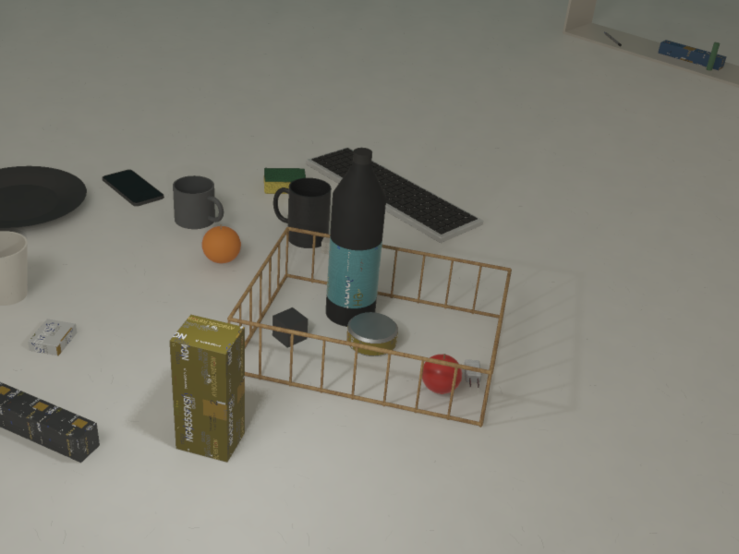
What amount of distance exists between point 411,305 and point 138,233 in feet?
1.85

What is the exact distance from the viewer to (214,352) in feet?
3.65

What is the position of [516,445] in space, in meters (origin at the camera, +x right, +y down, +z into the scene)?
(0.218, 0.249, 1.286)

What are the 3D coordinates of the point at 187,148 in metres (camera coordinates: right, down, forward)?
(-0.427, -0.303, 2.046)

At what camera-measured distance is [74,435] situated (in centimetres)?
117.2

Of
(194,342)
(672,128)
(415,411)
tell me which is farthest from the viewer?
(672,128)

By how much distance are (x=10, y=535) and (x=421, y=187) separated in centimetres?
114.1

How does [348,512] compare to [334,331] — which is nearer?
[348,512]

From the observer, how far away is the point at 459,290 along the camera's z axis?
5.329 ft

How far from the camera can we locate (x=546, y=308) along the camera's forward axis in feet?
5.23

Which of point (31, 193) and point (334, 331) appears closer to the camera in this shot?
point (334, 331)

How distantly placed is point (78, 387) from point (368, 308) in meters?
0.48

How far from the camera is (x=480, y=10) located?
321.3cm

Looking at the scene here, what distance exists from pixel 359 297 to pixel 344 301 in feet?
0.09

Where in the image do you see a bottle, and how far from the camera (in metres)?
[355,241], 1.408 metres

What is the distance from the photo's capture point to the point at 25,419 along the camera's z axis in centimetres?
119.8

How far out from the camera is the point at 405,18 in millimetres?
3052

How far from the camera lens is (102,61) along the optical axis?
8.130ft

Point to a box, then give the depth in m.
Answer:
(208, 387), 1.146 m
